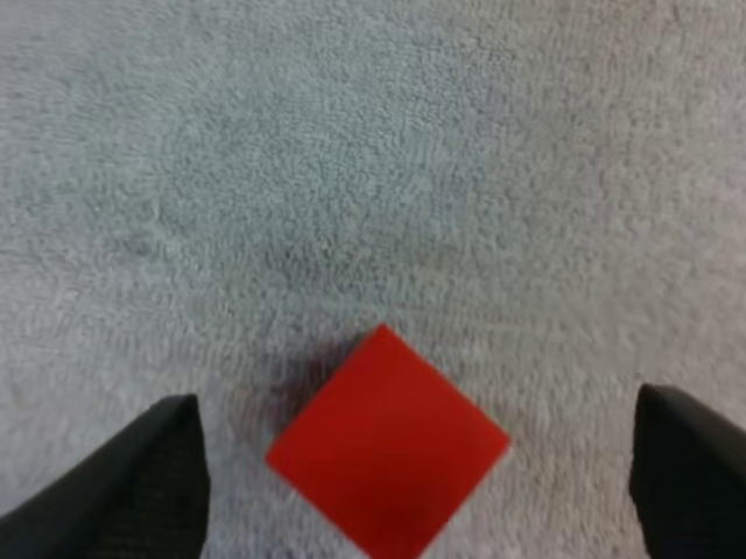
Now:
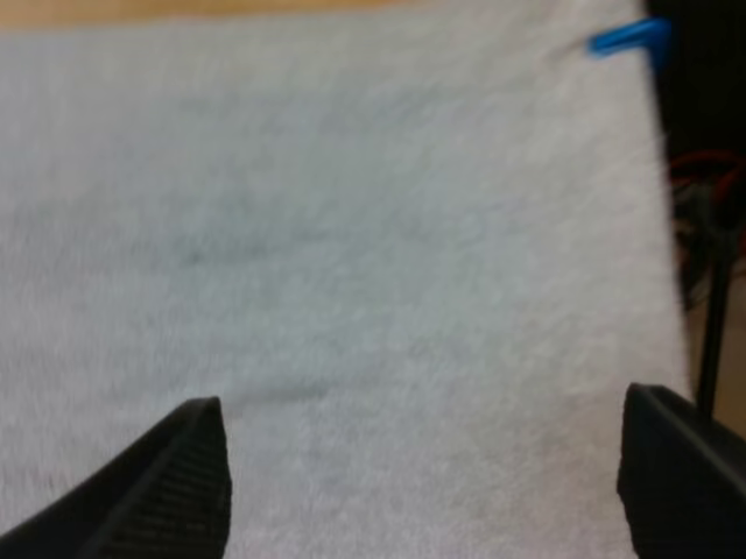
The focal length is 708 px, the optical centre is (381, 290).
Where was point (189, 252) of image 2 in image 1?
[124, 227]
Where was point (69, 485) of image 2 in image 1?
out of view
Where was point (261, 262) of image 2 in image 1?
[297, 293]
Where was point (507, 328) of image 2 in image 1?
out of view
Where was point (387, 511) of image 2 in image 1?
out of view
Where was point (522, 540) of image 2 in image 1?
out of view
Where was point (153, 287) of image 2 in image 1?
[24, 303]
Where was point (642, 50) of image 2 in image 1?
out of view
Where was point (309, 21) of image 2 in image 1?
out of view
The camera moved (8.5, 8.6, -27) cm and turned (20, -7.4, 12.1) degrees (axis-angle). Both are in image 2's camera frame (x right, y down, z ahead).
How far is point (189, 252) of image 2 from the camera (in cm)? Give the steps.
Same point in image 1: (124, 227)
Lens distortion: small
Corrected for the turn = (124, 227) rotated by (-20, 7.4, -12.1) degrees = (234, 522)
Parallax in y = 522 - 252 = 270 px
Pixels from centre = 522 - 290 = 232 px
Depth = (focal length * move down - pixels from centre * move ahead) / parallax = (708 * 8.6 - 232 * (-27)) / 270 = (6088.8 - (-6264)) / 270 = 12352.8 / 270 = 45.8 cm
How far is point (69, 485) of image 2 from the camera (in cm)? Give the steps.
Same point in image 1: out of view, so can't triangulate
Depth: about 40.1 cm
